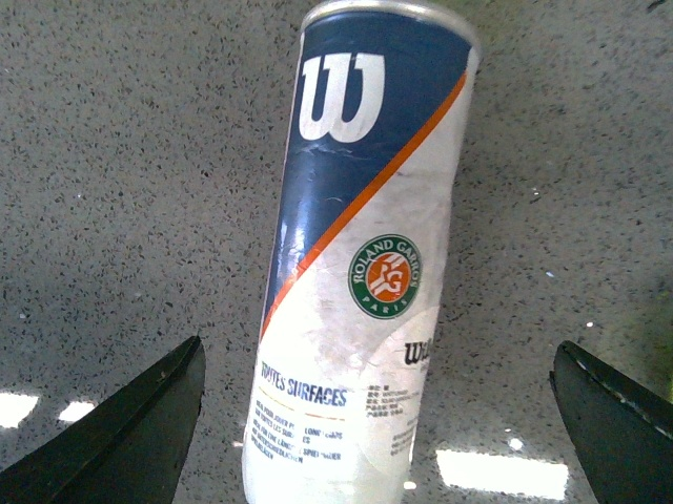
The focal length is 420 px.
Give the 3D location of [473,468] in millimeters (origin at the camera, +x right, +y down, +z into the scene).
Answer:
(70, 108, 212)

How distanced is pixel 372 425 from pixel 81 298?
175 mm

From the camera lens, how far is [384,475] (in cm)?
15.3

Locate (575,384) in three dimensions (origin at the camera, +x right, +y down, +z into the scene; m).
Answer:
(0.051, 0.028, 0.090)

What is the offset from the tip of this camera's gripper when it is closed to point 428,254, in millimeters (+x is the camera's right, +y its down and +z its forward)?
(25, -23, 49)

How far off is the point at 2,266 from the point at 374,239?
21.8 centimetres

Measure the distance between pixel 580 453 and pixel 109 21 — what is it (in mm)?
272

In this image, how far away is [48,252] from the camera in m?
0.227

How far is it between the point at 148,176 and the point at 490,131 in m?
0.176

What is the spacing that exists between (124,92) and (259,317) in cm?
13.8

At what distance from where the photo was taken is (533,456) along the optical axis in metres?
0.209

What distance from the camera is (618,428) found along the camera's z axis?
3.07 inches

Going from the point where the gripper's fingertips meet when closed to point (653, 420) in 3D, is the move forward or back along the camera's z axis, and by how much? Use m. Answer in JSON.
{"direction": "back", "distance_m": 0.029}

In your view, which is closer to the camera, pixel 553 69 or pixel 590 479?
pixel 590 479

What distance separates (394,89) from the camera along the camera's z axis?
0.136 meters

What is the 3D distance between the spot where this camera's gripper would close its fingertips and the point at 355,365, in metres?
0.047

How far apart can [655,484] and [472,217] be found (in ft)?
0.482

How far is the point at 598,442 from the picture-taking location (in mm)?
83

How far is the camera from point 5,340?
232 millimetres

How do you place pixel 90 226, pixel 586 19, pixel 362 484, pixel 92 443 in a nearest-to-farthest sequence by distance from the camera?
pixel 92 443, pixel 362 484, pixel 586 19, pixel 90 226

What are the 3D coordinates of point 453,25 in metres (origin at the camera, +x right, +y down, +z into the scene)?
(0.039, -0.077, 0.139)

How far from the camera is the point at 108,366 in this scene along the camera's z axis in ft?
0.748

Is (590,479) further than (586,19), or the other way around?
(586,19)

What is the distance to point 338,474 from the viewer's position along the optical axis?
14.8 cm

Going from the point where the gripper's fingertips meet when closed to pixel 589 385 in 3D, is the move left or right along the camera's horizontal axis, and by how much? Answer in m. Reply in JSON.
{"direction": "right", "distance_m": 0.044}

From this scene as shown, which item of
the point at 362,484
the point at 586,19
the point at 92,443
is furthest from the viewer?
the point at 586,19

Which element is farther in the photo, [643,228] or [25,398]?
[25,398]
